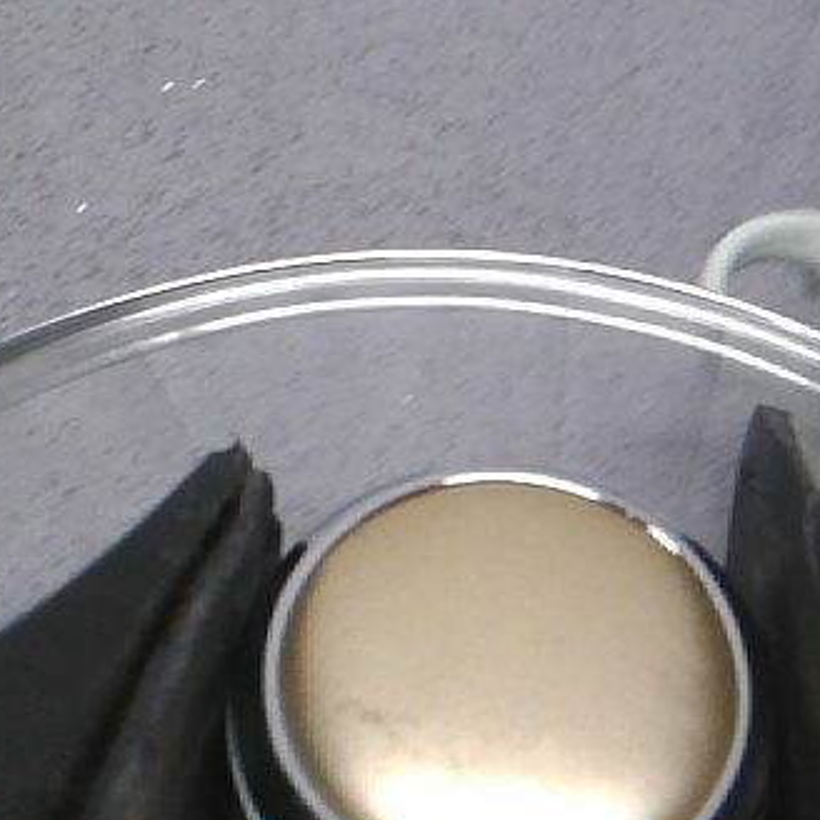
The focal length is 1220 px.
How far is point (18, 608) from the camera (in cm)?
31.8
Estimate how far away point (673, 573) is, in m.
0.105
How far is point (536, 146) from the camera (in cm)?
49.3
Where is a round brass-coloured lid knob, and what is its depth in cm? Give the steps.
Location: (506, 673)
Edge pixels: (275, 726), (738, 642)
Span in the image = sqrt((738 - 275)**2 + (726 - 642)**2) = 471 px
True span ~ 3.7 cm
Distance = focal length * true span / span in the image = 1220 * 3.7 / 471 = 9.6 cm
